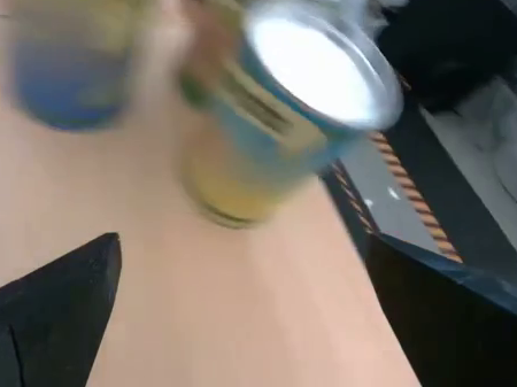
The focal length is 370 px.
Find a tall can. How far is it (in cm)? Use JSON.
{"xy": [75, 12], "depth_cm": 14.0}
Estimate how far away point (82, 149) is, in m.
0.20
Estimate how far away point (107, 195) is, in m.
0.19
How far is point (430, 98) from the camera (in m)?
1.95
